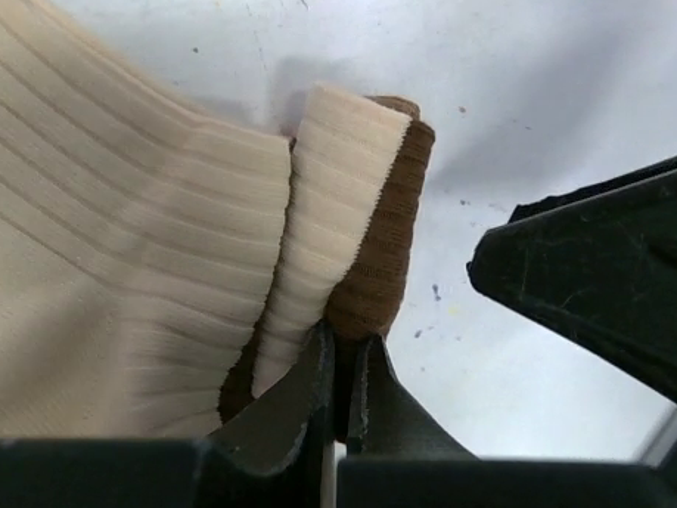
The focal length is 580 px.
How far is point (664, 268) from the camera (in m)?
0.103
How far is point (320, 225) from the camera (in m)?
0.133
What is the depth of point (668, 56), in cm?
29.8
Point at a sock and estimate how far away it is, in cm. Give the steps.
Location: (350, 138)
Endpoints: (253, 392), (362, 99)
Apparent size = √((362 - 253)² + (392 - 99)²) = 313 px
True size ≈ 7.6 cm
Depth = focal length × true size / apparent size = 580 × 7.6 / 313 = 14.1 cm
